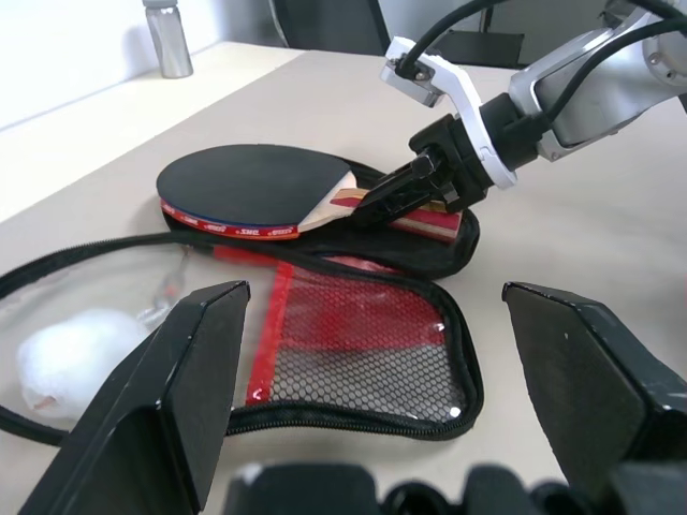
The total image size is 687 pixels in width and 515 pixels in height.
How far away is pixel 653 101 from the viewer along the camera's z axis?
0.721ft

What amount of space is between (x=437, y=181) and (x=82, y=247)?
0.788ft

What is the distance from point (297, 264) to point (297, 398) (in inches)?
4.18

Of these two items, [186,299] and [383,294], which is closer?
[186,299]

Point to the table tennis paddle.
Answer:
(253, 185)

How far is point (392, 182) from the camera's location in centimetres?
29.1

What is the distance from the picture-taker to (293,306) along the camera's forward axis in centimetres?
25.3

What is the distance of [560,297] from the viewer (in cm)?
8.1

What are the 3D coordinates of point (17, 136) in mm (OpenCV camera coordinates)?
(-382, -146, 496)

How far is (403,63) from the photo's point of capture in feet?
0.778

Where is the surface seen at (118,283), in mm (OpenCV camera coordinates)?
(-151, 16, 287)

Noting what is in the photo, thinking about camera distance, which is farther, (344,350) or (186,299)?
(344,350)

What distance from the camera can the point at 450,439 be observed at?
203 millimetres

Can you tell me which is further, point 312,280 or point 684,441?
point 312,280

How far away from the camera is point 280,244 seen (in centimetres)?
30.6

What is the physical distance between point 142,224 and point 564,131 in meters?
0.307

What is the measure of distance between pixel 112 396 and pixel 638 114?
0.886ft

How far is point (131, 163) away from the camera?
428mm
